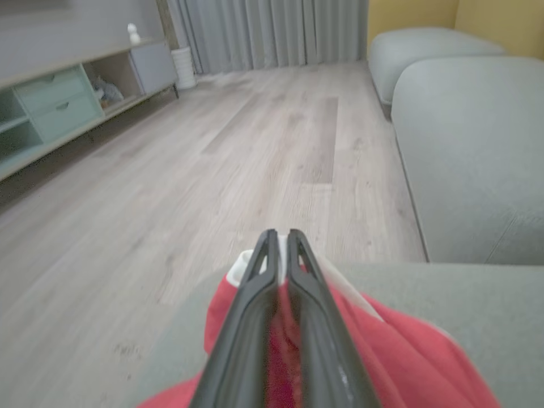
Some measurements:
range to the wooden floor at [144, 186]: 132.7 cm
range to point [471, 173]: 49.5 cm
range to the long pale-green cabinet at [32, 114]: 141.7 cm
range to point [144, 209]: 117.1 cm
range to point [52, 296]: 84.0 cm
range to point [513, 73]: 86.8 cm
